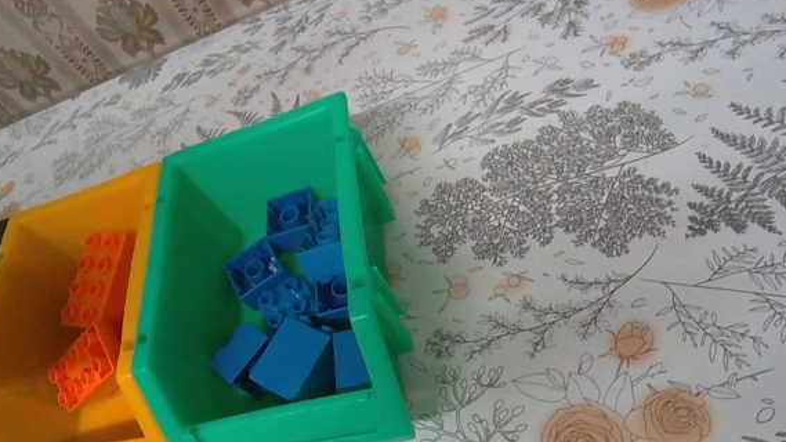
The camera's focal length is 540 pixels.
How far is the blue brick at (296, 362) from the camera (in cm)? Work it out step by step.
Actual size ≈ 3.9 cm
Opposite edges: (281, 397), (312, 328)
Apparent size = √((312 - 281)² + (397 - 328)²) = 76 px
Depth = focal length · actual size / apparent size = 540 · 3.9 / 76 = 27.7 cm
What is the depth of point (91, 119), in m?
0.53
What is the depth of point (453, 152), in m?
0.35
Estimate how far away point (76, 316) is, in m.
0.33
